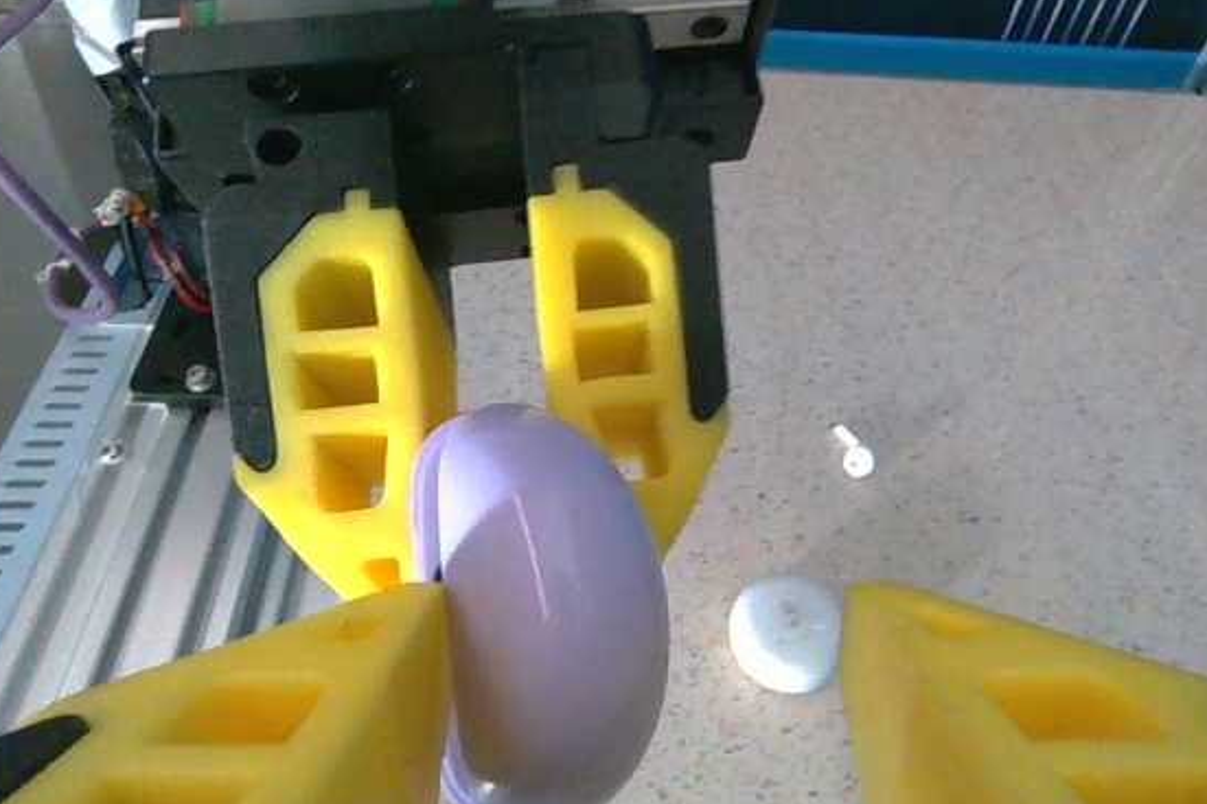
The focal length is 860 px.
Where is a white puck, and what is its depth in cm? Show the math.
Location: (785, 632)
Opposite edges: (785, 575), (785, 693)
Apparent size = 693 − 575 = 118 px
Physical size ≈ 4.7 cm
Distance from the camera = focal length × physical size ÷ apparent size = 860 × 4.7 ÷ 118 = 34.3 cm
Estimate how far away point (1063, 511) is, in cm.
42.6
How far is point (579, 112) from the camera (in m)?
0.121
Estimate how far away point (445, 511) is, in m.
0.091
